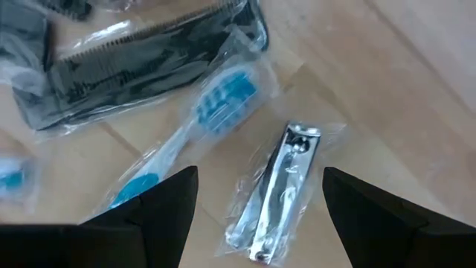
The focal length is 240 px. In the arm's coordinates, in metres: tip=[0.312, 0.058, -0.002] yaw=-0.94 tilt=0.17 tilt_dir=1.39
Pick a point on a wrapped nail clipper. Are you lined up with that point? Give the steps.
Wrapped nail clipper: pixel (275, 197)
Spot straight below the gripper: (261, 167)
Gap right in the picture ≈ 0.007 m
Gap up in the picture ≈ -0.015 m
Picture right, in the arm's axes = (cos(yaw), sin(yaw)) = (cos(-0.94), sin(-0.94)) = (0.590, -0.808)
Picture up, in the arm's axes = (-sin(yaw), cos(yaw)) = (0.808, 0.590)
Move = gap right × picture right + gap up × picture up = 0.007 × (0.590, -0.808) + (-0.015) × (0.808, 0.590) = (-0.008, -0.015) m
Goal = tip + move = (0.312, 0.058) + (-0.008, -0.015) = (0.304, 0.043) m
Length of the move = √((-0.008)² + (-0.015)²) = 0.017 m
Lined up (within 0.02 m)? 0.017 < 0.02, so yes
